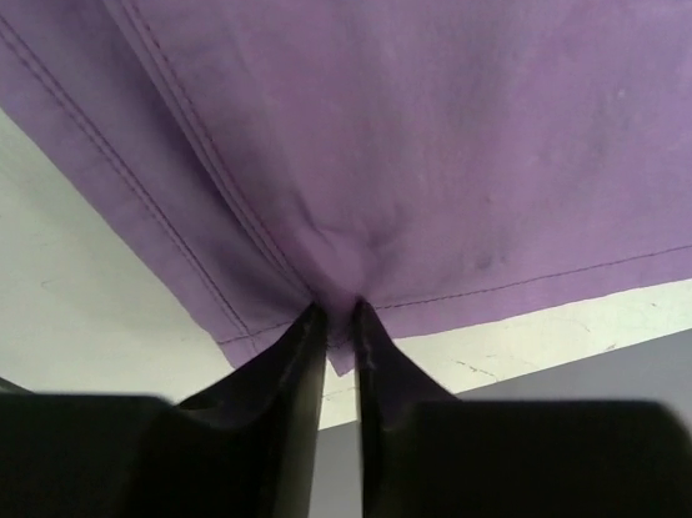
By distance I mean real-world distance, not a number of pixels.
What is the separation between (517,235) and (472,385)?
95 mm

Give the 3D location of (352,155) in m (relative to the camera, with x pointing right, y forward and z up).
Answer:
(0.002, 0.109, 0.023)

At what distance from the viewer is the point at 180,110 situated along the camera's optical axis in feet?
0.309

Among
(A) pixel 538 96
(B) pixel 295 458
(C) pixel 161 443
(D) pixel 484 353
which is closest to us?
(C) pixel 161 443

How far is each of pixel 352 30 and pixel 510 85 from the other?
0.035m

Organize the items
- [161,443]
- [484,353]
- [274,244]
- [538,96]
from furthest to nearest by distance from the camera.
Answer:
[484,353] → [274,244] → [538,96] → [161,443]

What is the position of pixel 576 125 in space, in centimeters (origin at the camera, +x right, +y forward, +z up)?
(5.3, 10.9, 3.1)

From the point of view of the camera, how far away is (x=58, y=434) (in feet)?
0.108

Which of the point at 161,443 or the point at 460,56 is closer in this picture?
the point at 161,443

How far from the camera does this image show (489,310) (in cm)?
16.3

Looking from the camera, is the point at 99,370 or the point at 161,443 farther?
the point at 99,370

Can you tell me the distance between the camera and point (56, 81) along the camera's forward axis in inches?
3.44

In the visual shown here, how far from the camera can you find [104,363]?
15.9cm

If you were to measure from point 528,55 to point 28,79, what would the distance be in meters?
0.092

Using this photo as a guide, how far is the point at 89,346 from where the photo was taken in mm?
151

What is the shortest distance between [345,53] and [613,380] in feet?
0.683

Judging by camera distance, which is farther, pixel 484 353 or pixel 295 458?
pixel 484 353

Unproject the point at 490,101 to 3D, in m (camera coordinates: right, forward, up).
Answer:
(0.031, 0.102, 0.033)

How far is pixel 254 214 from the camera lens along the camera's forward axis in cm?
11.7

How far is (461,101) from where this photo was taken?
0.101m

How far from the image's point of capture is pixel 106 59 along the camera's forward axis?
0.280 feet

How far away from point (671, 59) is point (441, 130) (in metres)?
0.049

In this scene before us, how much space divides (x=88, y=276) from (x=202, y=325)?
0.034 m
